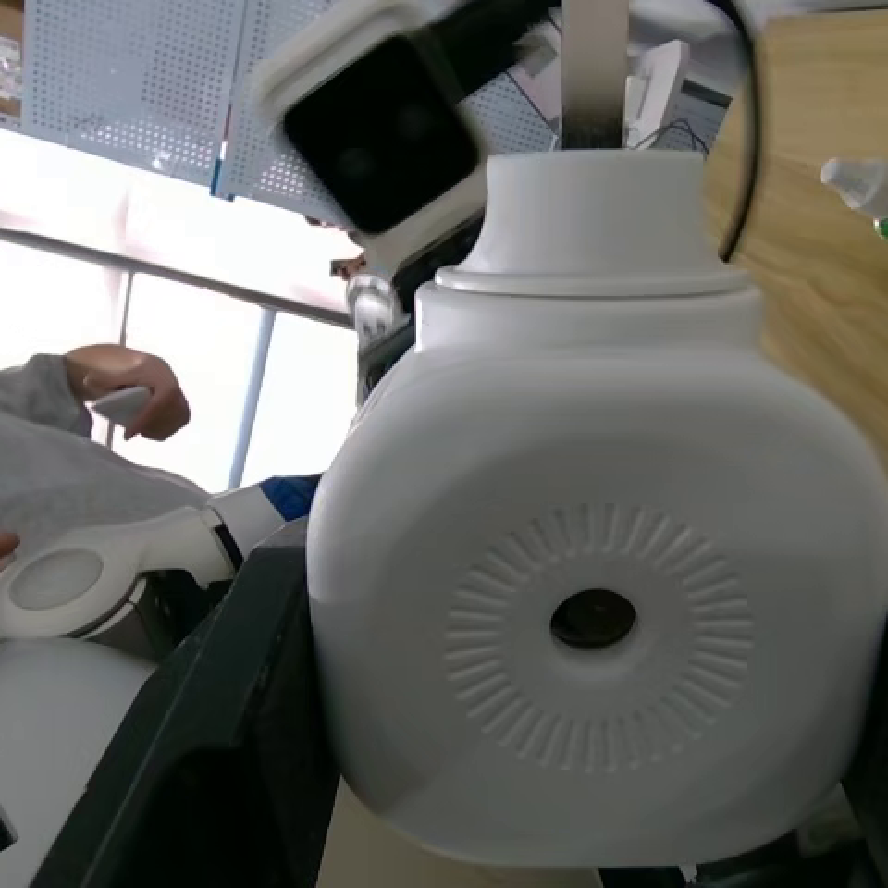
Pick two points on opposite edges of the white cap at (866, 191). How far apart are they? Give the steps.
Physical span ≈ 2.7 cm
Endpoints: (866, 160), (866, 213)
Span in the image = 213 − 160 = 53 px
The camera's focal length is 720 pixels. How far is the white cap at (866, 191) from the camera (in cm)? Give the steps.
Depth = focal length × physical span ÷ span in the image = 720 × 2.7 ÷ 53 = 36.7 cm
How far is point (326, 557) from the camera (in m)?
0.068
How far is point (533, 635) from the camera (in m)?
0.071
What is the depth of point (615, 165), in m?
0.065
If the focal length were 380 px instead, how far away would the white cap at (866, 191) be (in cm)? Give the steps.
Depth = focal length × physical span ÷ span in the image = 380 × 2.7 ÷ 53 = 19.4 cm
